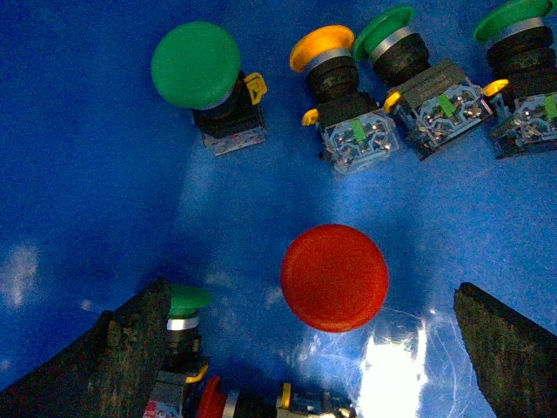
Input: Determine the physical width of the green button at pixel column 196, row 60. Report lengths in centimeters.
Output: It measures about 3.8 cm.
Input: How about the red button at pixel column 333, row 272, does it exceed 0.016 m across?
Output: Yes.
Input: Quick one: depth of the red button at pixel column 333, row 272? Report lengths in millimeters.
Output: 122 mm.
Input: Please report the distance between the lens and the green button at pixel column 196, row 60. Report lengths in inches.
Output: Maybe 5.6 in.
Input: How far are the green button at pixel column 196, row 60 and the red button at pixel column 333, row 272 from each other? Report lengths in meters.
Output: About 0.101 m apart.
